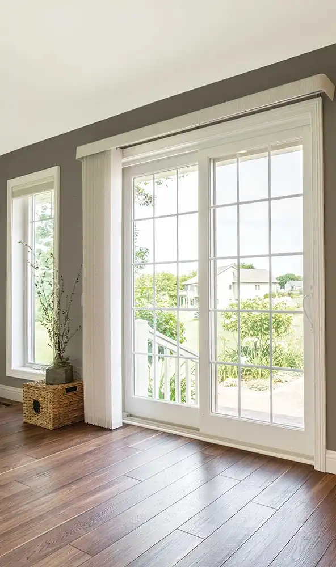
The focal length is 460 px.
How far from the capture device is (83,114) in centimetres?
388

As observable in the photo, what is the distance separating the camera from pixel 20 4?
93.2 inches

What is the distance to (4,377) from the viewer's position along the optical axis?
4.91 meters

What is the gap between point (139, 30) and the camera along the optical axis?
2629mm

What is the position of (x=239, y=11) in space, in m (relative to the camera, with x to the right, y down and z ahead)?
(0.38, -1.47, 2.45)

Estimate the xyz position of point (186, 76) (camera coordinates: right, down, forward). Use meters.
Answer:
(0.13, -1.45, 3.19)

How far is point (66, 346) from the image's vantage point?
4188mm

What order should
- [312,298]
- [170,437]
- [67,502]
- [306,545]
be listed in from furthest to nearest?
1. [170,437]
2. [312,298]
3. [67,502]
4. [306,545]

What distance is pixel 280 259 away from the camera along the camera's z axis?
3.02 metres

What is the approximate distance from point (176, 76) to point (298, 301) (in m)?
1.78

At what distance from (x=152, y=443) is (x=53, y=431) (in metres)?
0.88

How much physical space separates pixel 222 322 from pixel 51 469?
1.49 metres

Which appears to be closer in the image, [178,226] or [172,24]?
[172,24]

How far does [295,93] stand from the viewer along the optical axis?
2738 millimetres

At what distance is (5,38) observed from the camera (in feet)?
8.82

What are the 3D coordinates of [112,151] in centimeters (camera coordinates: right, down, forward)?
(-45, -108, 372)

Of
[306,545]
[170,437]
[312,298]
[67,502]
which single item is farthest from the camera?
[170,437]

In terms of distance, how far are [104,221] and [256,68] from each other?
161 centimetres

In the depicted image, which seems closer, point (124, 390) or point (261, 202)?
point (261, 202)

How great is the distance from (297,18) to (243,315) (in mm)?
1830

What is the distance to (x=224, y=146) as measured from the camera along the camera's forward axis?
3.27 meters

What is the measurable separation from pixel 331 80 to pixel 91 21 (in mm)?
1442

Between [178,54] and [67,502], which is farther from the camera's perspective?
[178,54]
